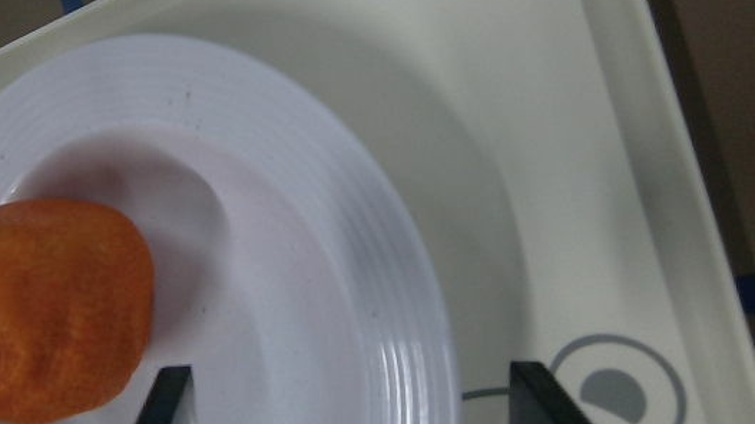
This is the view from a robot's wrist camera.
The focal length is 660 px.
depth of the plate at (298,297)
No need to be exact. approx. 9 in
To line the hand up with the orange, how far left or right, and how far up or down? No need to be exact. left: 4 in, up: 1 in
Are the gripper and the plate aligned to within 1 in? yep
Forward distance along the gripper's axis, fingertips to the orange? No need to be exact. approx. 2 in
